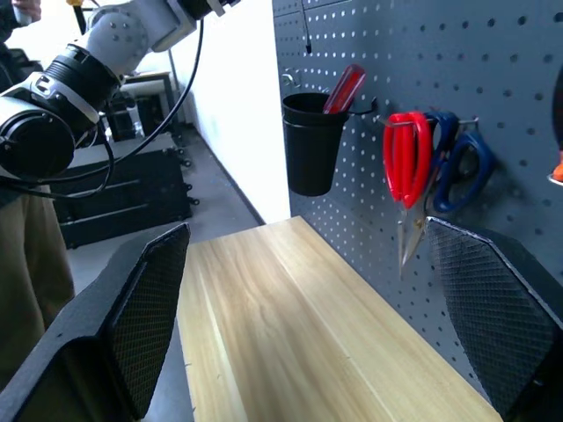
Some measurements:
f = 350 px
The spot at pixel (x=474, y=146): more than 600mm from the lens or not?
No
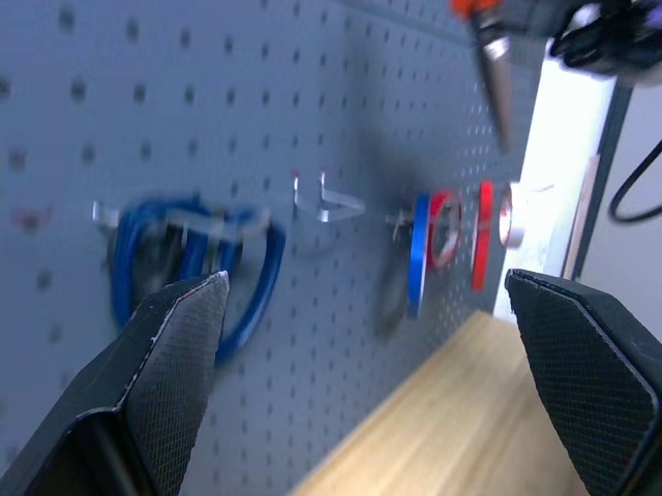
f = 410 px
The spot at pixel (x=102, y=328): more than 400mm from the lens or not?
No
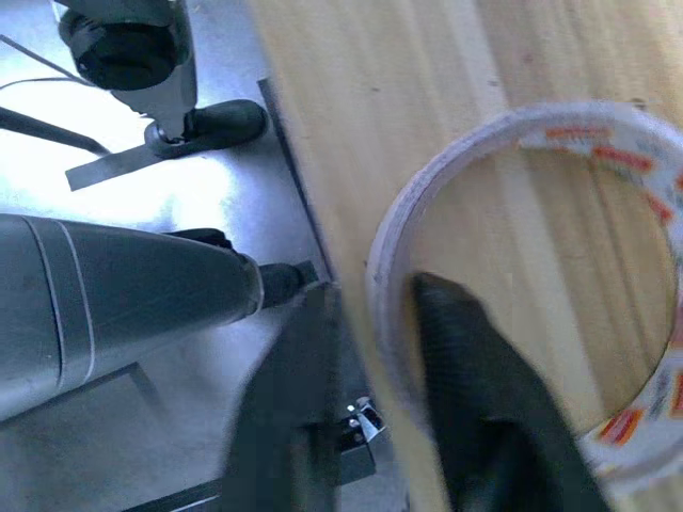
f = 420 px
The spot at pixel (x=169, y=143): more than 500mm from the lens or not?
Yes
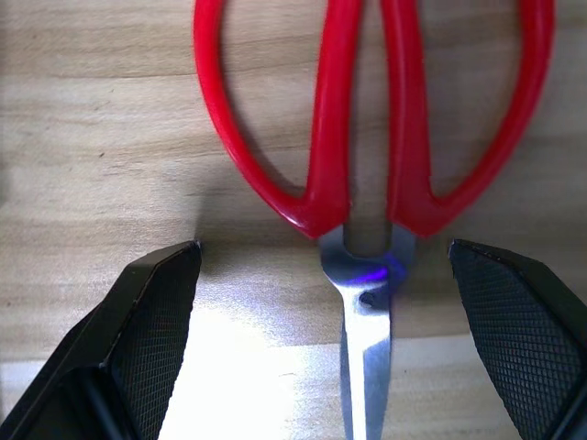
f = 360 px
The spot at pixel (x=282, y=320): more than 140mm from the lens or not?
No
